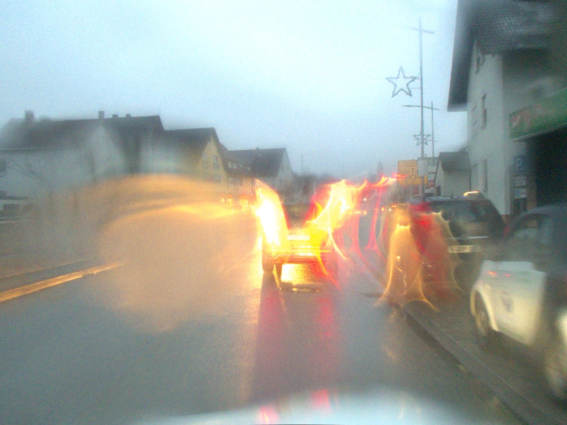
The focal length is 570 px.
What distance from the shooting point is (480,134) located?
2748 centimetres

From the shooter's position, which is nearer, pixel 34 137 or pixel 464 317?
pixel 464 317

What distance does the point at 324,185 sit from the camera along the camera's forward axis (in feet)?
41.6

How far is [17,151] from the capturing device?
178ft

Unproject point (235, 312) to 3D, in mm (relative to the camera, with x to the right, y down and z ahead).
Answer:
(-709, 1414, 8548)

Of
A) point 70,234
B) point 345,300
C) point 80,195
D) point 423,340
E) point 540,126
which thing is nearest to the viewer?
point 423,340

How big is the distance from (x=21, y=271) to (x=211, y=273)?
3.98m

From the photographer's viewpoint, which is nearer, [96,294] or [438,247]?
[438,247]

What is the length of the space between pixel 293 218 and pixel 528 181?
5519mm

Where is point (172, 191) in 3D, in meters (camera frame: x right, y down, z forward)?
(-14.82, -2.74, 76.59)

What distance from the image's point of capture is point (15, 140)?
5578 centimetres

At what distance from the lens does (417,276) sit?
9054 millimetres

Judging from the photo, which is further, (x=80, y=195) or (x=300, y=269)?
(x=80, y=195)

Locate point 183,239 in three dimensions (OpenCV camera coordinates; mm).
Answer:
(-4127, 1075, 23730)

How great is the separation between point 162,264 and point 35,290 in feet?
16.8

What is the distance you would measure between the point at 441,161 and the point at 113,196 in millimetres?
39671

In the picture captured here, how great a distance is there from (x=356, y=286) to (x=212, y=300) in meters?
3.20

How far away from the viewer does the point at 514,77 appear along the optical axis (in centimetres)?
2154

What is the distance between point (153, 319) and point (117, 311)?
3.07 ft

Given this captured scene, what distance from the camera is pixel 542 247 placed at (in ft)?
16.3

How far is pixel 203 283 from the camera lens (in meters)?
11.8

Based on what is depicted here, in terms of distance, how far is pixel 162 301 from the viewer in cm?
925

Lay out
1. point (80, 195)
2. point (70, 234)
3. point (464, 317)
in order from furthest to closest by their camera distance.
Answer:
point (80, 195) > point (70, 234) > point (464, 317)
